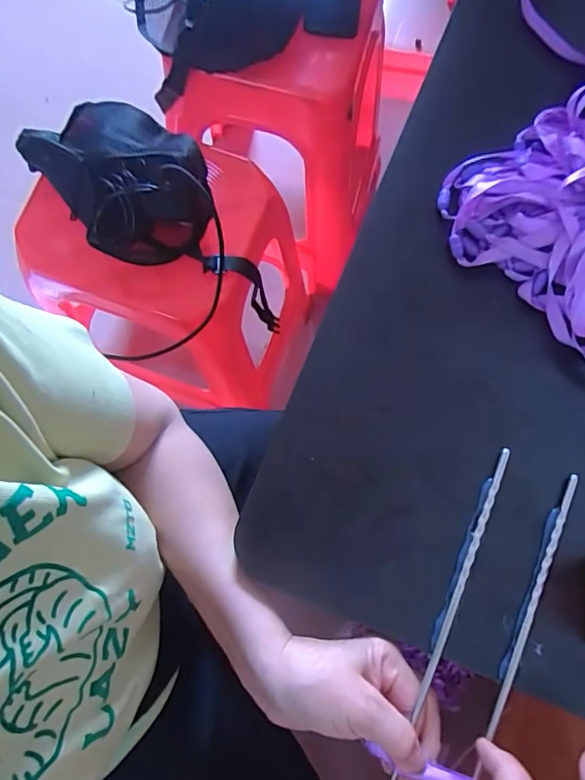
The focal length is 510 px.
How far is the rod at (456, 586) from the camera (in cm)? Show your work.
Edge pixels: (504, 448), (412, 725)
Actual size: about 19.0 cm
Size in pixels = sqrt((504 - 412)^2 + (725 - 448)^2) = 292 px
Depth = focal length * actual size / size in pixels = 510 * 19.0 / 292 = 33.2 cm
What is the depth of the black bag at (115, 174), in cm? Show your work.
Edge pixels: (23, 160), (205, 161)
Actual size: about 23.2 cm
Size in pixels = sqrt((205 - 23)^2 + (161 - 160)^2) = 182 px
Depth = focal length * actual size / size in pixels = 510 * 23.2 / 182 = 65.0 cm
